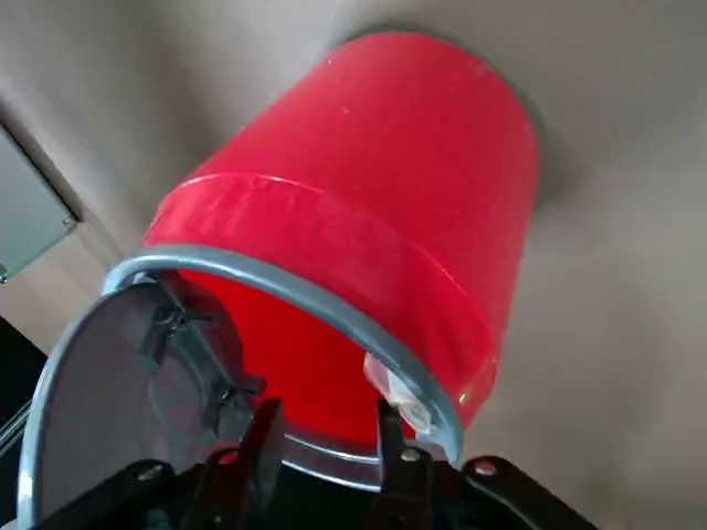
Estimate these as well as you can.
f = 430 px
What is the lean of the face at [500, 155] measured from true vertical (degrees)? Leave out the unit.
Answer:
1
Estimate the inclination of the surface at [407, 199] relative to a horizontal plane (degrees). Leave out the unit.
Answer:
90
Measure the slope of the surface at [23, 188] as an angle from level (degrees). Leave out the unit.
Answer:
79
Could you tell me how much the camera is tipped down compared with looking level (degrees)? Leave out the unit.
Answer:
40
